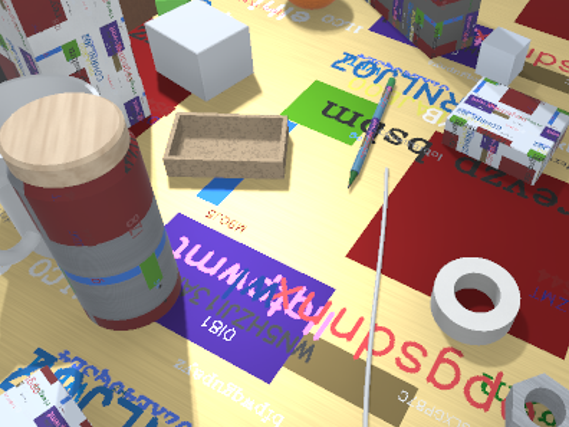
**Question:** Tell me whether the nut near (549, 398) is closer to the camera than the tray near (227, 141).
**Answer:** Yes

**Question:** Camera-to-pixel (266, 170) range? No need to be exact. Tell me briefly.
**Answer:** 0.48m, roughly.

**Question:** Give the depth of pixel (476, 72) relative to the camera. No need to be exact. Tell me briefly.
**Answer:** Looks like 0.57m.

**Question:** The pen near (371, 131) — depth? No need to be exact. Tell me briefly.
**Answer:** 0.51m from the camera.

